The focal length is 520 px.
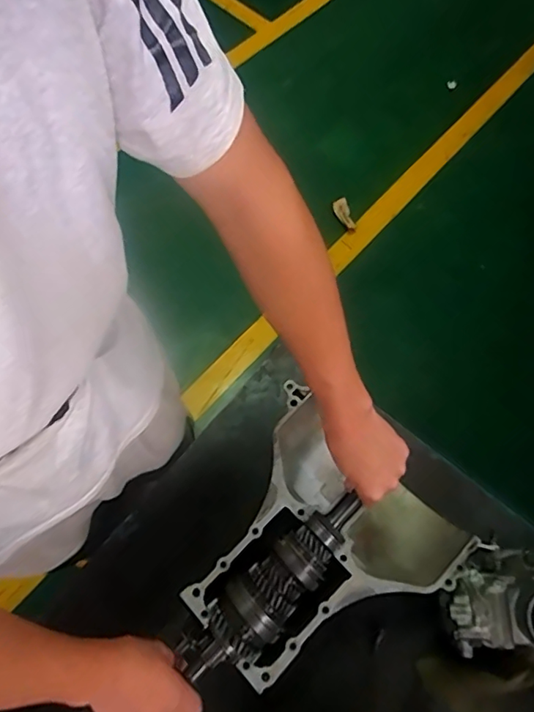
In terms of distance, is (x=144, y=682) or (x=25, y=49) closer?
(x=25, y=49)

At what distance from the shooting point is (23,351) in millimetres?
332

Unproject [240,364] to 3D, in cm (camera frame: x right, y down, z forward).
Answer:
(-7.7, 2.0, 150.7)

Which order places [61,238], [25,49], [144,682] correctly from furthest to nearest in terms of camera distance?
[144,682] > [61,238] > [25,49]

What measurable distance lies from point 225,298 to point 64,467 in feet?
3.75

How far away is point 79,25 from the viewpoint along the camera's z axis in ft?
0.85

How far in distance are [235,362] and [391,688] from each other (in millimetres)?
953

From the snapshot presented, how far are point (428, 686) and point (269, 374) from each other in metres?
0.45

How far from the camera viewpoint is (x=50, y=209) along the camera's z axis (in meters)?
0.32

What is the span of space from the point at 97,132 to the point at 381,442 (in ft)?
1.39

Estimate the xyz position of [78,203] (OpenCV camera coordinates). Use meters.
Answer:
(-0.126, -0.102, 0.337)

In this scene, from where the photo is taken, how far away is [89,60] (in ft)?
0.91

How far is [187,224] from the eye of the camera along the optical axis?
4.943 feet

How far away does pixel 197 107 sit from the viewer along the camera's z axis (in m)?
0.32

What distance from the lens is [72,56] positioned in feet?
0.89

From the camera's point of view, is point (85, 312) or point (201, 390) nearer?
point (85, 312)

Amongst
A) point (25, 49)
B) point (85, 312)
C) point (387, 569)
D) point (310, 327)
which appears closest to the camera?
point (25, 49)

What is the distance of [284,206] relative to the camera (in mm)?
411

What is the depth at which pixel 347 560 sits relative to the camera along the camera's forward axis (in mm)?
638

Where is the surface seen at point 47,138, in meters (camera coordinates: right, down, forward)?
(-0.127, -0.126, 0.289)

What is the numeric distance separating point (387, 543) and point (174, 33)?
0.66 meters

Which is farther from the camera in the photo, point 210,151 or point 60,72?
point 210,151

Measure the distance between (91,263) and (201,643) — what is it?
49.7cm
